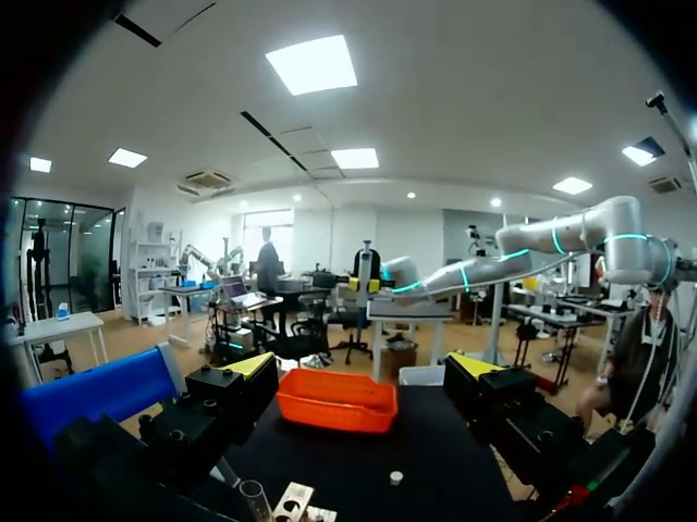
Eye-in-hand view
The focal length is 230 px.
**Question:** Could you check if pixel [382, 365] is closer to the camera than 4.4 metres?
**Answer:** Yes.

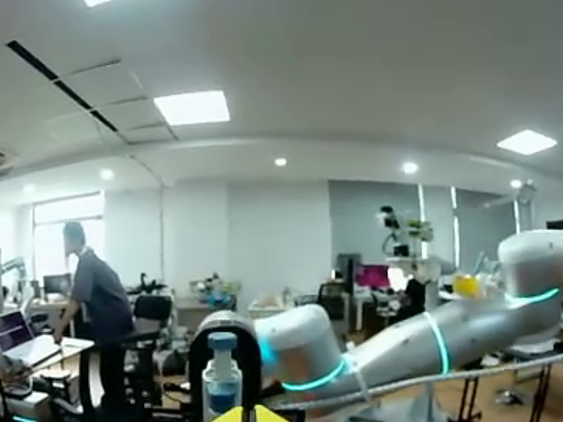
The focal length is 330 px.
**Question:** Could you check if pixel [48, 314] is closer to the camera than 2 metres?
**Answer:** No.

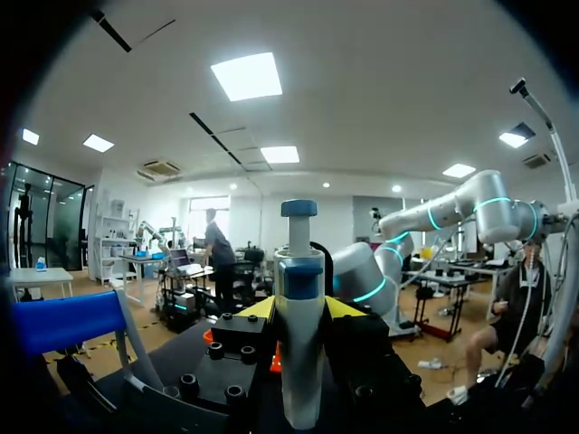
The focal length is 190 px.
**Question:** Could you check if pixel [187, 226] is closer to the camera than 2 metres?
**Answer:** No.

